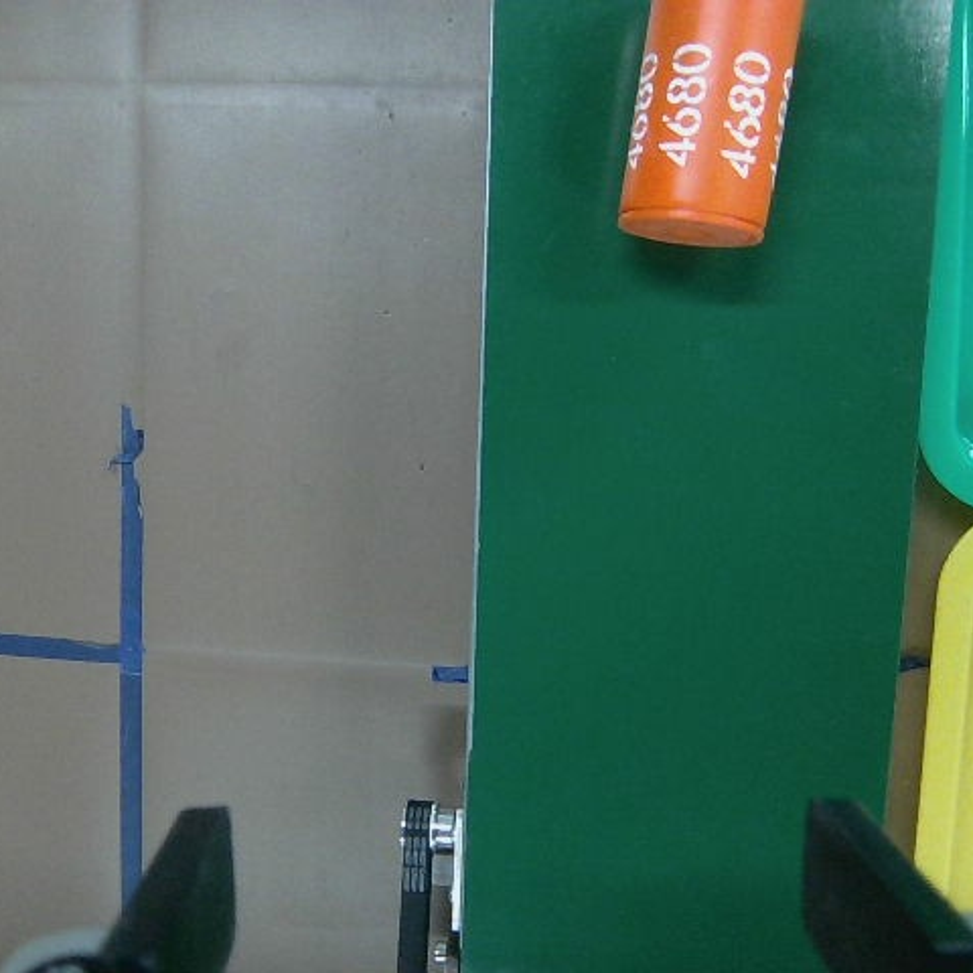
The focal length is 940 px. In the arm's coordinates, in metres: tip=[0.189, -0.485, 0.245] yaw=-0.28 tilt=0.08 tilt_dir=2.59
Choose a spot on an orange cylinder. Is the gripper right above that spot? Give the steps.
Orange cylinder: pixel (720, 55)
Where the gripper would land: (520, 616)
Error right in the picture ≈ 0.059 m
Error up in the picture ≈ 0.174 m
Picture right, in the arm's axes = (cos(yaw), sin(yaw)) = (cos(-0.28), sin(-0.28)) = (0.961, -0.276)
Picture up, in the arm's axes = (-sin(yaw), cos(yaw)) = (0.276, 0.961)
Move = error right × picture right + error up × picture up = 0.059 × (0.961, -0.276) + 0.174 × (0.276, 0.961) = (0.105, 0.151) m
Goal = tip + move = (0.189, -0.485) + (0.105, 0.151) = (0.294, -0.334) m
Distance to move = √(0.105² + 0.151²) = 0.184 m
Lined up (within 0.02 m)? 0.184 ≥ 0.02, so no
